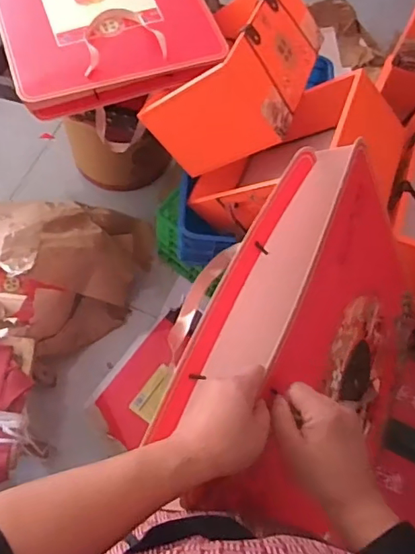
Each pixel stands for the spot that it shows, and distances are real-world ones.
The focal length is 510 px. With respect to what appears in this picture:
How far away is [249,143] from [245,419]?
0.674 meters

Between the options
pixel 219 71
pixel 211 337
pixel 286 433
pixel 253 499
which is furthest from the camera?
pixel 219 71

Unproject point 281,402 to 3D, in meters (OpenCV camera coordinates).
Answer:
(0.066, 0.112, 0.464)

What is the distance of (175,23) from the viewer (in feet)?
3.569

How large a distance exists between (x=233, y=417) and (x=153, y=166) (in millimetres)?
1139

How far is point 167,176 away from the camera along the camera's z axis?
58.20 inches

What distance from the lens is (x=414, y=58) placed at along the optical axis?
104.2 centimetres

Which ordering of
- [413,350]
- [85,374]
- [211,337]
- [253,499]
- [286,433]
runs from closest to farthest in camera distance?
1. [286,433]
2. [253,499]
3. [211,337]
4. [413,350]
5. [85,374]

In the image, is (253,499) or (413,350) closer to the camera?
(253,499)

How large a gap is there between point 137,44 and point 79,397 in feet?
2.891

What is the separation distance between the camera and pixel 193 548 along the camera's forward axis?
27.6cm

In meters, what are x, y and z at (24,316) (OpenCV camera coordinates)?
(-0.426, 0.091, 1.176)

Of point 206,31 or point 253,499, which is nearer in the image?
point 253,499

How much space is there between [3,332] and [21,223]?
0.277m

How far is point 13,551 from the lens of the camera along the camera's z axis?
0.320 meters

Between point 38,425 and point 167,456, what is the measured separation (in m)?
1.027

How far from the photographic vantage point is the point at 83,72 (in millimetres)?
993

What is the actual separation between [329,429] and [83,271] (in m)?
0.962

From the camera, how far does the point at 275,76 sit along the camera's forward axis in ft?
3.132

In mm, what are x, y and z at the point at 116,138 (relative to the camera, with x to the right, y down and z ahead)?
(-204, -309, 1120)

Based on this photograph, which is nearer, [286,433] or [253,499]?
[286,433]

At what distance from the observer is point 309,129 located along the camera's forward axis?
0.924 m

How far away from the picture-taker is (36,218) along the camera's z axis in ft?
4.141
